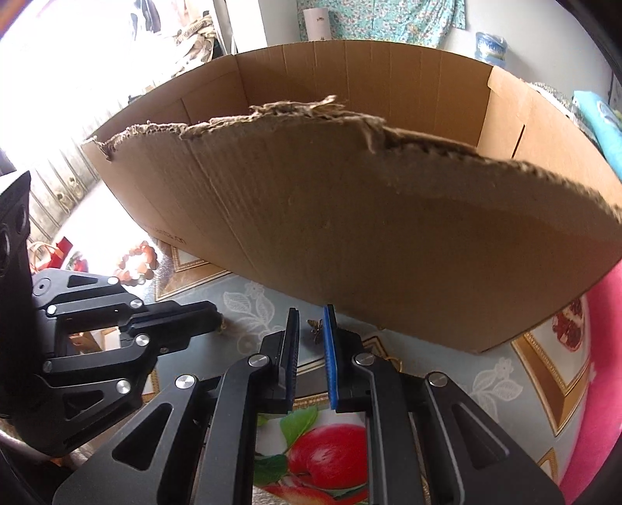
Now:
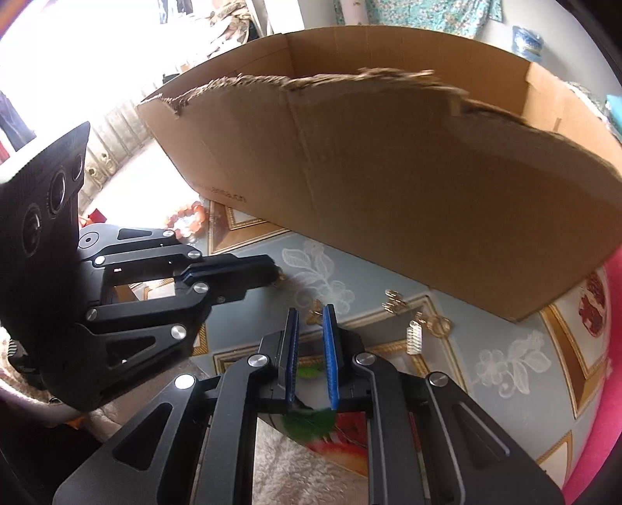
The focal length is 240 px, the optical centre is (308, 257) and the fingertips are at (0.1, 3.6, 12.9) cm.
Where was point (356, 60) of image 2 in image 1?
[302, 78]
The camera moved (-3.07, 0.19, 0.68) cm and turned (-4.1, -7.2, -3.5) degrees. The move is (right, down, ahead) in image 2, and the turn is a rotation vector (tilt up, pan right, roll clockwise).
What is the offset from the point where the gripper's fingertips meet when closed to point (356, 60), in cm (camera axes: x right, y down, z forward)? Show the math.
Same point in image 1: (302, 78)
Lens distortion: too large to triangulate
Depth by eye: about 19.1 cm
Right of the camera: about 5.3 cm
Down from the camera: about -21.4 cm
From the fingertips = (right, down, depth) - fingertips = (5.3, -21.4, 19.1) - (0.1, 3.6, 12.9) = (5.2, -25.0, 6.2) cm
Between the fingers? no
